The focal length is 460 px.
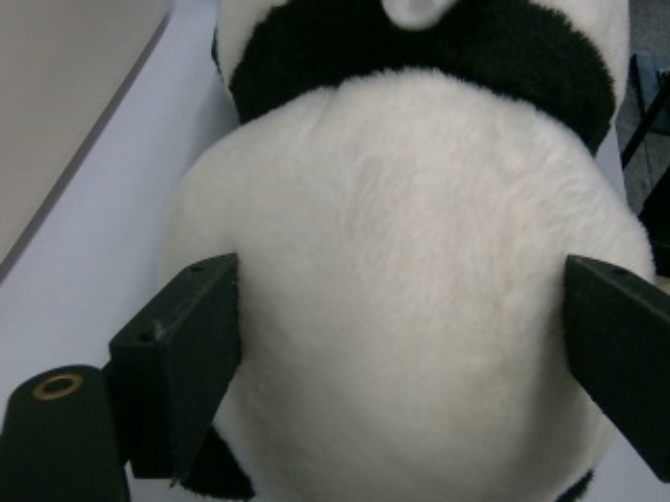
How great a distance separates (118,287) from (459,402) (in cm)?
15.7

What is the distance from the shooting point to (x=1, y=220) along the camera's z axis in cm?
19.0

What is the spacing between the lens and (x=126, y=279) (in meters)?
0.203

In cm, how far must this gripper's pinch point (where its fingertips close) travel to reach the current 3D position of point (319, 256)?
2.1

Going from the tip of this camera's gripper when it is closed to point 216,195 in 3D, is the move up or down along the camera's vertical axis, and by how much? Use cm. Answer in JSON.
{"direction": "up", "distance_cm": 2.2}

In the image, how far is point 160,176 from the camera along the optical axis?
0.747 ft

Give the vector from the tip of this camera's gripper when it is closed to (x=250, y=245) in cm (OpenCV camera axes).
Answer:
(-3.8, -0.9, 0.8)

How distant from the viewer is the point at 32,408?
0.061m

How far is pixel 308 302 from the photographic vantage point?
114mm

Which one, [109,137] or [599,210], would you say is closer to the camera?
[599,210]

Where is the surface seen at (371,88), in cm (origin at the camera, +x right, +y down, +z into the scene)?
(1.0, -4.4, 12.4)

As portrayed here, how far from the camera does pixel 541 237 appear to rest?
0.109 meters

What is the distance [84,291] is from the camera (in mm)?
200

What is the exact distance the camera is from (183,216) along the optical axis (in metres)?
0.124

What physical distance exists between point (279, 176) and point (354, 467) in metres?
0.077

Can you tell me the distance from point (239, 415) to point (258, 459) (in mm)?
16

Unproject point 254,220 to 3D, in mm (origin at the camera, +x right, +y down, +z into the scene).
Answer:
(-21, -8, 122)

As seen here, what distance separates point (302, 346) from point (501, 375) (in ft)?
0.160

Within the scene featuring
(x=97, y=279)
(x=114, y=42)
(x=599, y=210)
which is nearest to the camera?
(x=599, y=210)

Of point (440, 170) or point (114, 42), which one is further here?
point (114, 42)

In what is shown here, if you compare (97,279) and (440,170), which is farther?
(97,279)

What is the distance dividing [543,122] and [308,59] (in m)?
0.072

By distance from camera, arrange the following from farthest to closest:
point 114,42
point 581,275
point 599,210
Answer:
point 114,42
point 599,210
point 581,275

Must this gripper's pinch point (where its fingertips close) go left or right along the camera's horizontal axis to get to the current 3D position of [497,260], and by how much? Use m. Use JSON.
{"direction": "right", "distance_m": 0.024}

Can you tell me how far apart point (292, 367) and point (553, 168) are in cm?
8.5

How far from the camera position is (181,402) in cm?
7.1

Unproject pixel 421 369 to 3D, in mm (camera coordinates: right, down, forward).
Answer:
(20, 28, 105)
